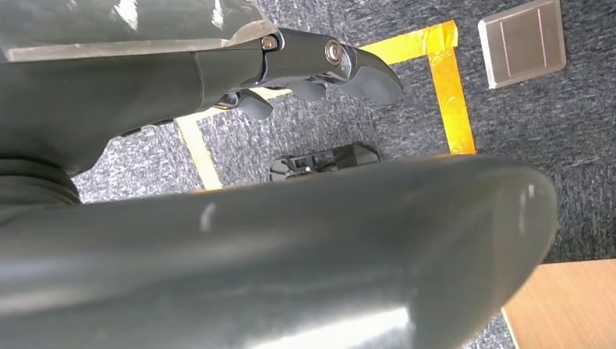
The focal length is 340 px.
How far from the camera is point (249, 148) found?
0.78m

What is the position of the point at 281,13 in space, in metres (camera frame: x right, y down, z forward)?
(-0.053, -0.316, 0.665)

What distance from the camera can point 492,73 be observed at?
0.62 m

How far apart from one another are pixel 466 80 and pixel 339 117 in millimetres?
251

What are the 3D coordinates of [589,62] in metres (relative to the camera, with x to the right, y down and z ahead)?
(0.489, -0.195, 0.584)

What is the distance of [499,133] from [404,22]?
0.919 feet

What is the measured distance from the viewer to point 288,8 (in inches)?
25.91

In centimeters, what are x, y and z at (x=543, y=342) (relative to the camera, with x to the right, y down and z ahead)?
(38.5, 27.4, 54.4)

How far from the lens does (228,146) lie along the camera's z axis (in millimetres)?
790

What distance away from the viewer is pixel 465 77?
63.2 centimetres

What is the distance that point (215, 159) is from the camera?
809 millimetres

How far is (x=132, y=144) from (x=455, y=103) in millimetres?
760

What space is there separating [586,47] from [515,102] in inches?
5.28

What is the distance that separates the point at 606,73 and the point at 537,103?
110mm

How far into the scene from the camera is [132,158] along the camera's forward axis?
86.8 centimetres

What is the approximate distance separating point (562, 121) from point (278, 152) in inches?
22.06

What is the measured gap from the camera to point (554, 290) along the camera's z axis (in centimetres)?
63.6

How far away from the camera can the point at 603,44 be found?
572 mm
